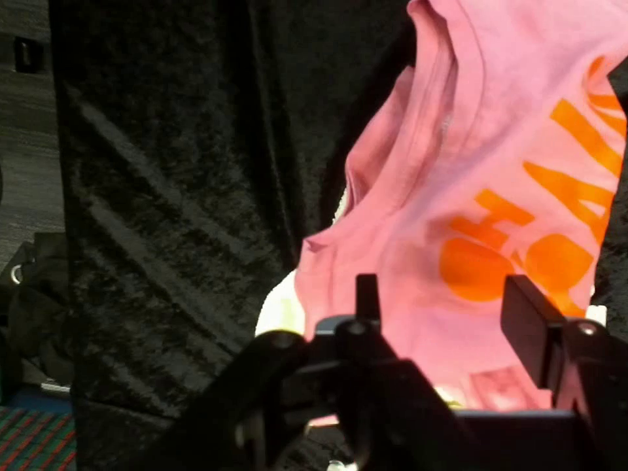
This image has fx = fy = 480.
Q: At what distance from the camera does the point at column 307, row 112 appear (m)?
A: 0.337 m
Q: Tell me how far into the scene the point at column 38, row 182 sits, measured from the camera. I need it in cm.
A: 131.9 cm
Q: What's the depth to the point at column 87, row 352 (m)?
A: 0.408 m
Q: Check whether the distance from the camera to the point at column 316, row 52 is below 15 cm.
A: No
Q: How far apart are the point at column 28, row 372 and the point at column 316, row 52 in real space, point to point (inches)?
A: 57.0 in
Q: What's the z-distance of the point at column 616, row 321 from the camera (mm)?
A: 357 mm
